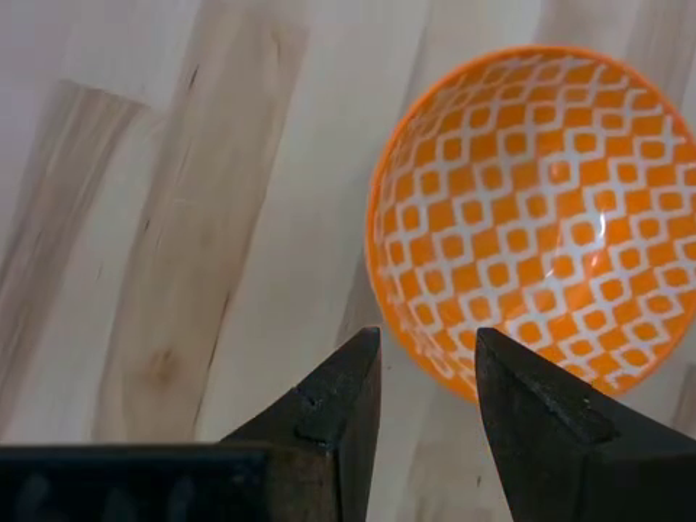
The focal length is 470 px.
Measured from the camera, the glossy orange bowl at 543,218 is 0.178 m away.
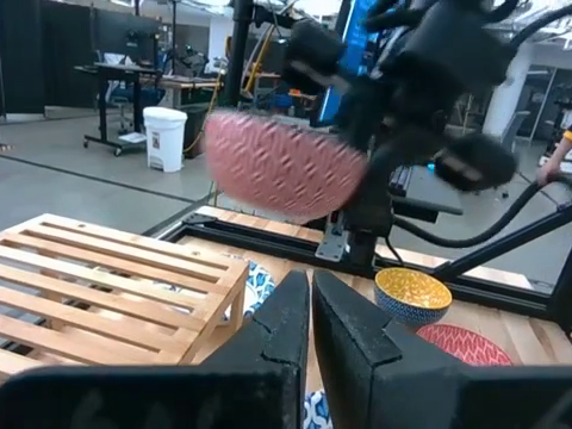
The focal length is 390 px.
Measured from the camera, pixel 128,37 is 4.599 m away.
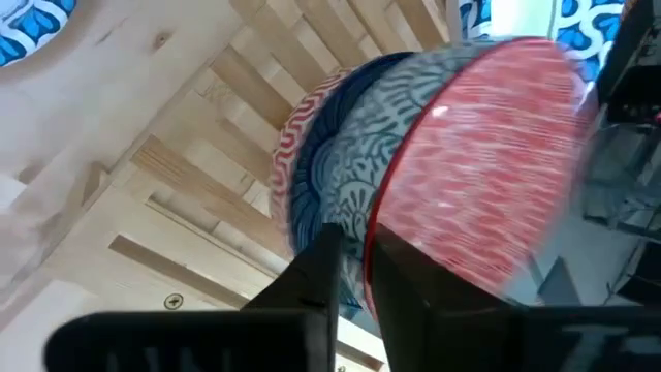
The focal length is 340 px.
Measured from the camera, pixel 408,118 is 0.103 m away.
